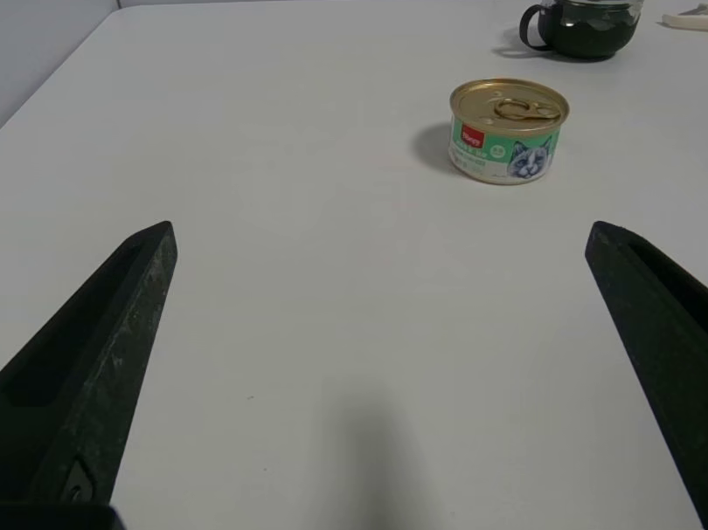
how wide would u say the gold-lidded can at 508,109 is 2.3 inches
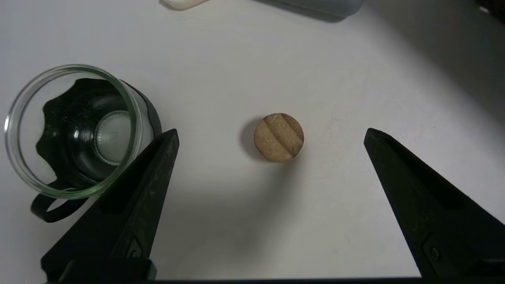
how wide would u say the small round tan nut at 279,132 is 1.2 inches
